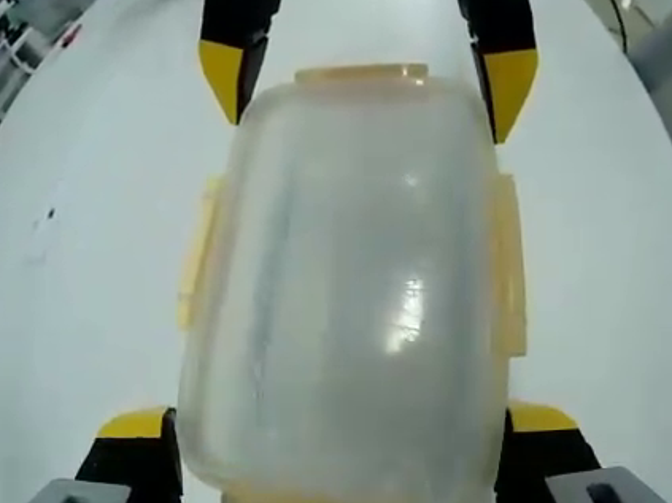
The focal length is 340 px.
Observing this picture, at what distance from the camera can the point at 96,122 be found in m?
0.294

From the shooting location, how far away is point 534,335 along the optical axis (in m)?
0.149

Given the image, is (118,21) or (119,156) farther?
(118,21)

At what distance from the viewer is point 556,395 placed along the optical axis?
0.135 metres

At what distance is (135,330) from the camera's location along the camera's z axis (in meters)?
0.191

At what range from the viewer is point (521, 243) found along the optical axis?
167 mm

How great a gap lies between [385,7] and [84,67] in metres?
0.490

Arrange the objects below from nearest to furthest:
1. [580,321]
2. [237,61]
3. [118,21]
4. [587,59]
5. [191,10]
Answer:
[237,61] < [580,321] < [587,59] < [191,10] < [118,21]

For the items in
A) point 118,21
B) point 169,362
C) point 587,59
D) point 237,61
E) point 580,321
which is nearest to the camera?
point 237,61

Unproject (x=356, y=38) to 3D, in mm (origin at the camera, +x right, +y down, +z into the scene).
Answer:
(18, -184, 250)

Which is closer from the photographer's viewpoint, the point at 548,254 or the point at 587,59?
the point at 548,254

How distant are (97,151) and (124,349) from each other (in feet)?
0.701

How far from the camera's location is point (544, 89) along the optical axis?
0.659 ft

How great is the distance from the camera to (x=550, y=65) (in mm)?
209

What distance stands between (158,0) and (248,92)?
21.63 inches

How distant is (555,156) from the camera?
181 millimetres

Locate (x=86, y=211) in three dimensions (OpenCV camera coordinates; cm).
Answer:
(-22.4, -3.6, 24.2)

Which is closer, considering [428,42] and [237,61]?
[237,61]

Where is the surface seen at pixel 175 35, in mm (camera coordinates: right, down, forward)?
(-203, -274, 327)

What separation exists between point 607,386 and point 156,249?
294 mm

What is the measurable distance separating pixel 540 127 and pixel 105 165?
365 millimetres

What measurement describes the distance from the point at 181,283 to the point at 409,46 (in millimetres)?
247

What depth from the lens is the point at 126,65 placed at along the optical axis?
33.1 centimetres
